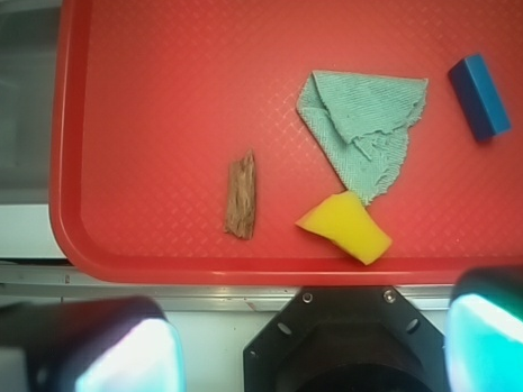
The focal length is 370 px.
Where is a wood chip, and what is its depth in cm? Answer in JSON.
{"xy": [242, 197], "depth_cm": 27.0}
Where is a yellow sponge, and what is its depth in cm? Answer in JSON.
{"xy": [346, 228], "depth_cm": 25.3}
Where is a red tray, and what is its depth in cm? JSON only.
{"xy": [178, 52], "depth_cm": 28.7}
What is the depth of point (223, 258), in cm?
27.7
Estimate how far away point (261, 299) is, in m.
0.277
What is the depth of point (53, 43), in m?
0.290
